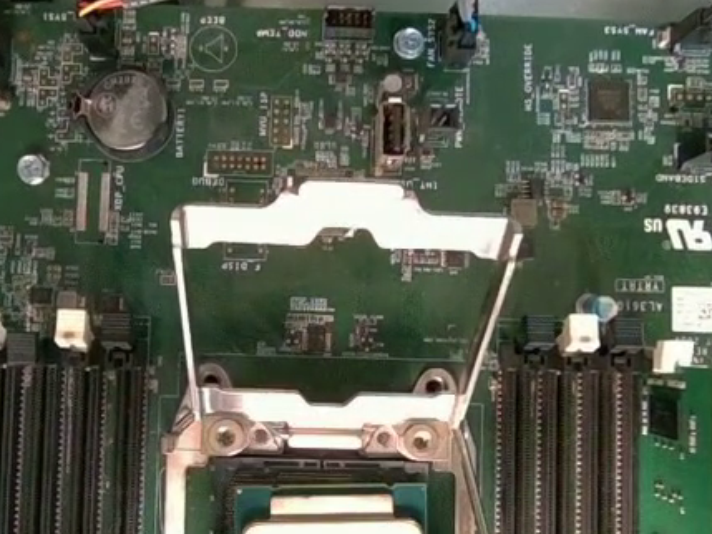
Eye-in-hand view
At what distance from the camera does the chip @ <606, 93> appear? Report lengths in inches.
around 6.6 in
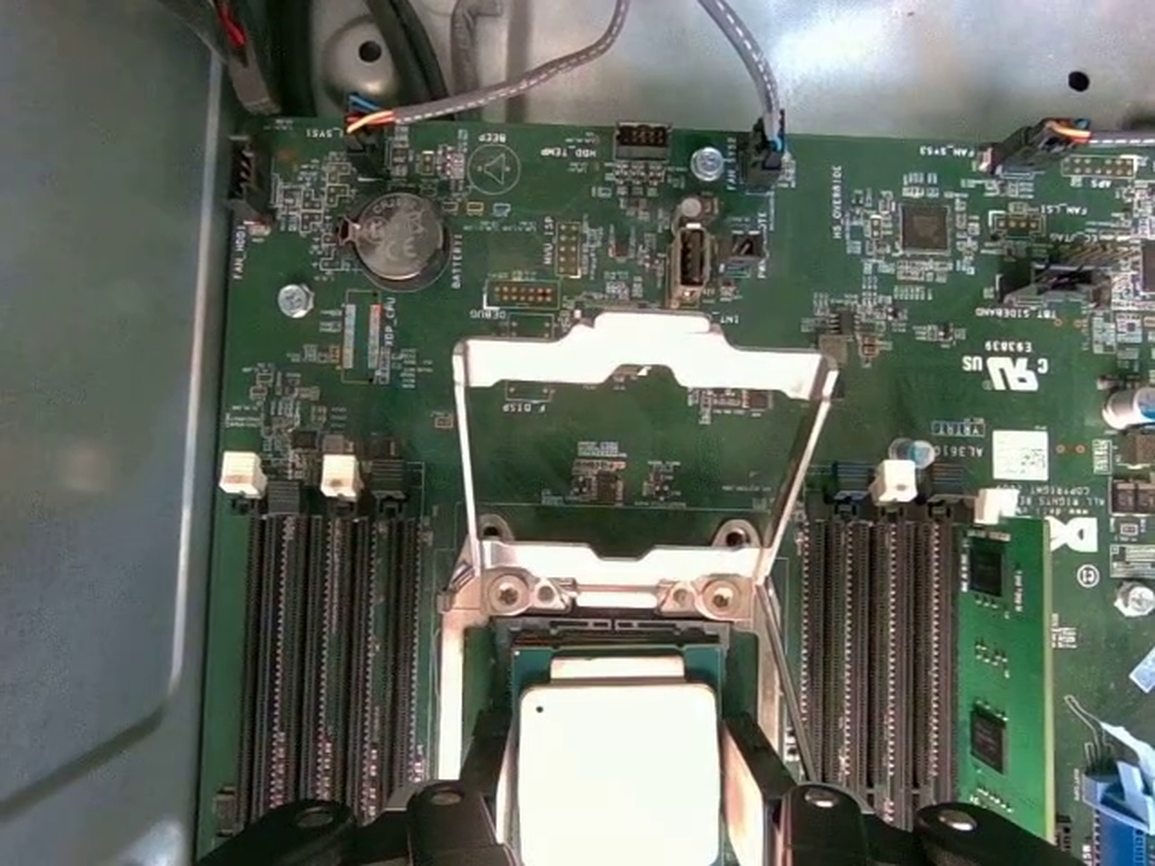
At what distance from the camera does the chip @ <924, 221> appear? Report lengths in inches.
around 6.6 in
